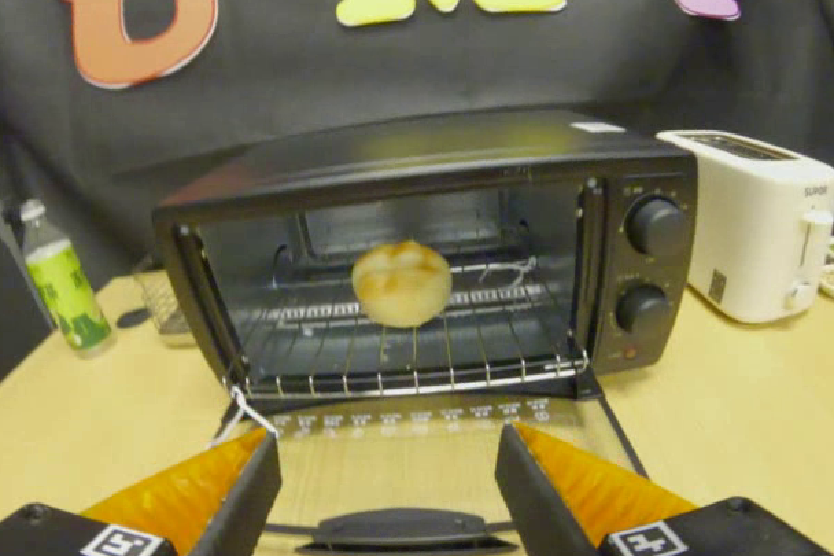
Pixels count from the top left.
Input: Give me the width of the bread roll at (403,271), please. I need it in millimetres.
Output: 64 mm or so.
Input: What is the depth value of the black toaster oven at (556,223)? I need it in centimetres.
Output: Roughly 29.1 cm.
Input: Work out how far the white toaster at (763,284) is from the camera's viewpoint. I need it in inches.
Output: Around 11.2 in.
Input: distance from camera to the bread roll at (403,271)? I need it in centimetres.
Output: It's about 29.2 cm away.
